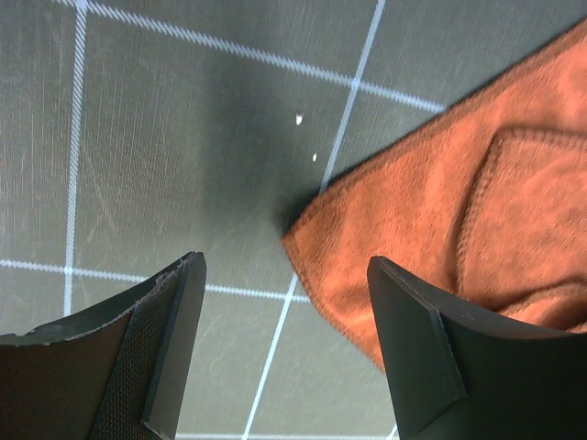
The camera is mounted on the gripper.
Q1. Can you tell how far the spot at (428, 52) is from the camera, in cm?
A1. 15.0 cm.

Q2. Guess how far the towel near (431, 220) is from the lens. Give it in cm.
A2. 17.8 cm.

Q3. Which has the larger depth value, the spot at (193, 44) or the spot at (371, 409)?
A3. The spot at (371, 409).

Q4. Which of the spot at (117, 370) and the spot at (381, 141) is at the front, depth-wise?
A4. The spot at (117, 370).

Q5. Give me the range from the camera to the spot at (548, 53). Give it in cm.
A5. 15.5 cm.

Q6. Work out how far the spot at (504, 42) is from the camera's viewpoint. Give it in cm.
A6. 15.4 cm.

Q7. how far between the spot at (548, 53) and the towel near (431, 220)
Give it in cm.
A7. 8.7 cm.

